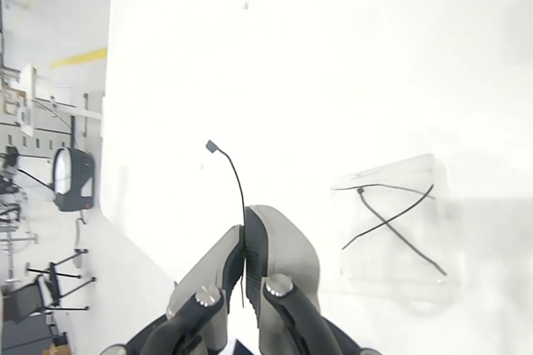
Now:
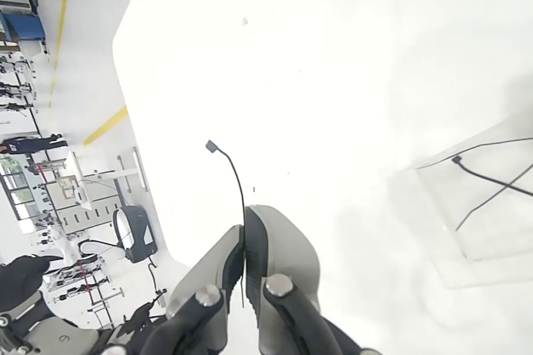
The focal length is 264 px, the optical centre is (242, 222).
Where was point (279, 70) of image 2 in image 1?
[258, 62]
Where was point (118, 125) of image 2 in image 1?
[96, 62]
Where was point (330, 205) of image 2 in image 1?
[259, 200]
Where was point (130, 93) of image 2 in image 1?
[115, 27]
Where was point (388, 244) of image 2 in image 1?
hidden
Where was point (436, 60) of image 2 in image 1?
[372, 104]
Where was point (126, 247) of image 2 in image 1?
[58, 191]
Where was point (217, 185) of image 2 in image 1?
[169, 152]
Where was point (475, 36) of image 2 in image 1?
[401, 96]
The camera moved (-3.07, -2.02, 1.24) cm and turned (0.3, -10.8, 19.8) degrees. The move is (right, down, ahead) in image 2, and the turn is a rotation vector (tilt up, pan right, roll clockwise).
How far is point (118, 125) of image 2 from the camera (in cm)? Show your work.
Same point in image 1: (96, 62)
Lens distortion: small
Without the rotation = (96, 62) rotated by (-0.3, 10.8, -19.8) degrees = (116, 124)
Disparity in x = 116 - 118 = -2 px, too small to triangulate
Estimated depth ≈ 291.6 cm
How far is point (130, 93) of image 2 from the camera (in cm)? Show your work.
Same point in image 1: (115, 27)
Lens distortion: small
Without the rotation = (115, 27) rotated by (-0.3, 10.8, -19.8) degrees = (120, 87)
Disparity in x = 120 - 130 = -10 px
Pixels from centre = 120 - 242 = -122 px
Depth = (focal length × move right - pixels from centre × move ahead) / disparity = (264 × (-3.07) - (-122) × 1.24) / (-10) = (-810.48 - (-151.28)) / (-10) = -659.2 / (-10) = 65.9 cm
